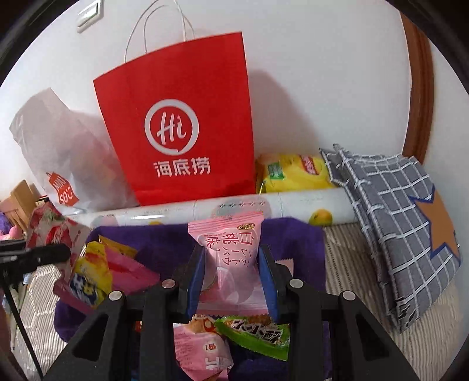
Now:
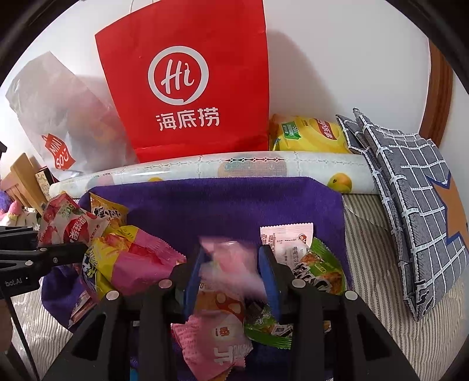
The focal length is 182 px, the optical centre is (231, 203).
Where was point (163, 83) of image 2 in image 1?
[159, 135]
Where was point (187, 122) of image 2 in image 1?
[181, 170]
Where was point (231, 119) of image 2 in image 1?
[221, 167]
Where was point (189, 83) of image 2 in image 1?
[182, 135]
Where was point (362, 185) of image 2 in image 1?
[342, 216]
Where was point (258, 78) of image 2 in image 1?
[243, 130]
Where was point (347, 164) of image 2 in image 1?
[327, 199]
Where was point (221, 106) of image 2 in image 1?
[211, 156]
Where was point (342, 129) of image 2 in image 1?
[325, 162]
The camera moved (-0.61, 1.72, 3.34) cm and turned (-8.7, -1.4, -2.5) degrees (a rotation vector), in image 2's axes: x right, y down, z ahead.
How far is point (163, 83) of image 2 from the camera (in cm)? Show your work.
Same point in image 1: (159, 135)
Lens distortion: too large to triangulate
Depth by eye ≈ 18.5 cm
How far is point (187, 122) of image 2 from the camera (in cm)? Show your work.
Same point in image 1: (181, 170)
Lens distortion: too large to triangulate
Depth by eye ≈ 22.8 cm
